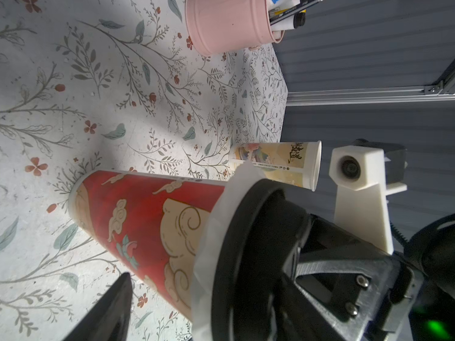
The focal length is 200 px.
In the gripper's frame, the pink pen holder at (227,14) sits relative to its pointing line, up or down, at 131 mm up.
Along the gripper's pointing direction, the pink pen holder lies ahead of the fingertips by 248 mm.
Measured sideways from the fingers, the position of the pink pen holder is 36 mm to the right.
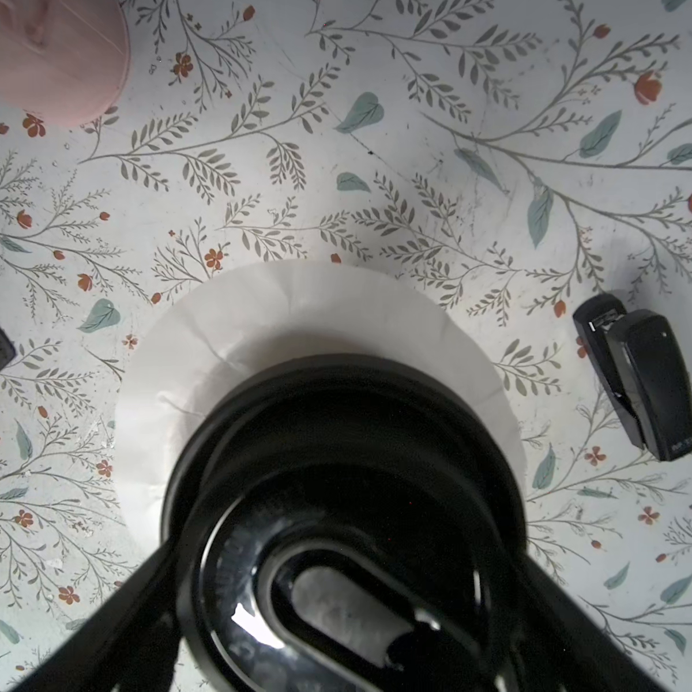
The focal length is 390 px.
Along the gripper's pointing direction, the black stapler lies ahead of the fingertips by 137 mm.
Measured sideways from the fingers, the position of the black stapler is 165 mm to the right.
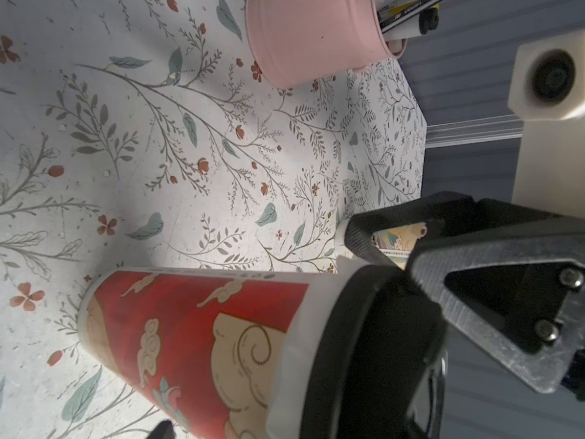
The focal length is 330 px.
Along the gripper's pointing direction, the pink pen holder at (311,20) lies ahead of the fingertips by 244 mm.
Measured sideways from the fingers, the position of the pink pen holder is 26 mm to the right.
